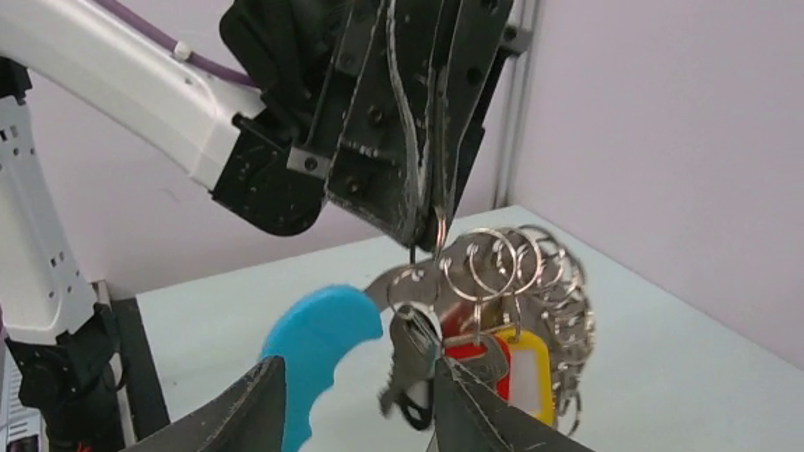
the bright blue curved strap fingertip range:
2.3 cm
